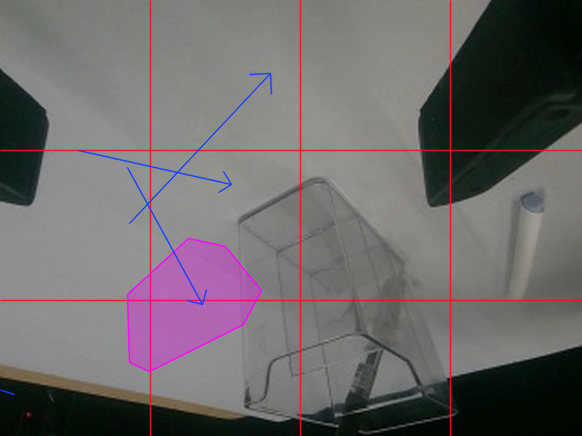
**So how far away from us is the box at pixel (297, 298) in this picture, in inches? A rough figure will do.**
7 inches

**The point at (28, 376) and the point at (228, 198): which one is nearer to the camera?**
The point at (228, 198)

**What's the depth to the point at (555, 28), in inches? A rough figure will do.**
2 inches

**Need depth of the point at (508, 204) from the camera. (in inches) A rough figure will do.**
10 inches

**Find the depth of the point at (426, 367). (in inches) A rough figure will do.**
8 inches

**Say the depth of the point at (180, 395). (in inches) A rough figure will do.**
19 inches

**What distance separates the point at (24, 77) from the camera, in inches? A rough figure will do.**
6 inches

